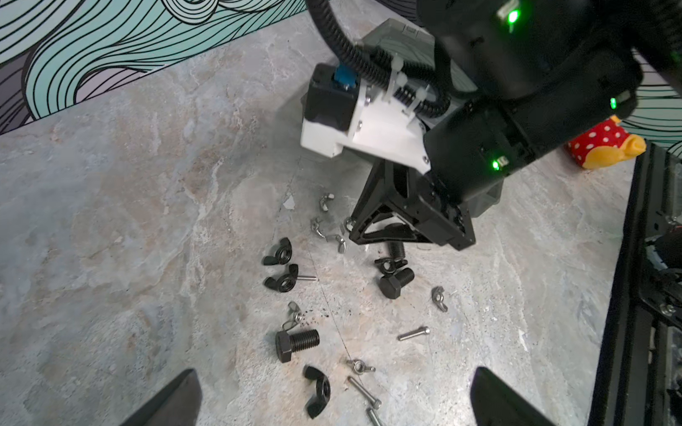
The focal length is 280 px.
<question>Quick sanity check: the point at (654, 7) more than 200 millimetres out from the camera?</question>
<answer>nope</answer>
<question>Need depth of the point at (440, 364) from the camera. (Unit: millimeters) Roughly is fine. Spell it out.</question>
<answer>two hundred ninety-nine millimetres</answer>
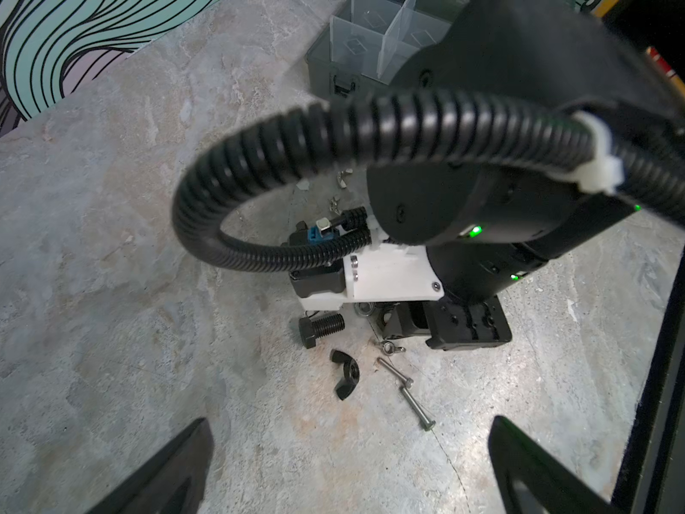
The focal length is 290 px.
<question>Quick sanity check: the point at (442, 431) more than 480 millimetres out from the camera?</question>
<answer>nope</answer>
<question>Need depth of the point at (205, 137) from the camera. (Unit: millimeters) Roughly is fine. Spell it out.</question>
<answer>three hundred sixty-two millimetres</answer>
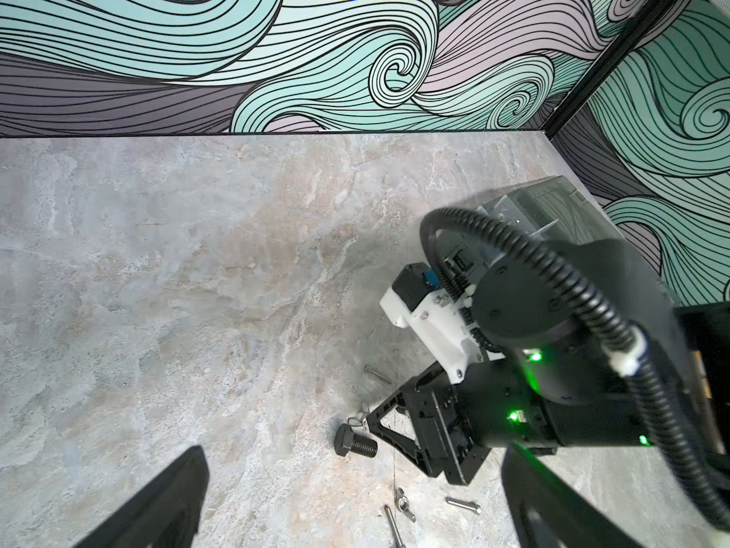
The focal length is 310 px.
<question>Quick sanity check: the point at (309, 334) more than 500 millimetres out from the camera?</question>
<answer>nope</answer>
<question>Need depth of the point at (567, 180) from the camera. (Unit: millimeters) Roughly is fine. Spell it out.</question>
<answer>six hundred forty-seven millimetres</answer>
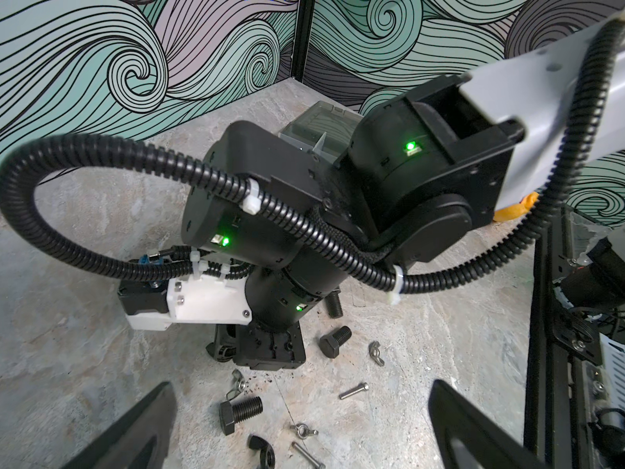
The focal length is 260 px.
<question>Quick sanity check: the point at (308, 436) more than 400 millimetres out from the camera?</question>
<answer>nope</answer>
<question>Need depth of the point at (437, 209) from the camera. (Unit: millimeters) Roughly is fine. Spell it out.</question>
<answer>one hundred thirty millimetres</answer>
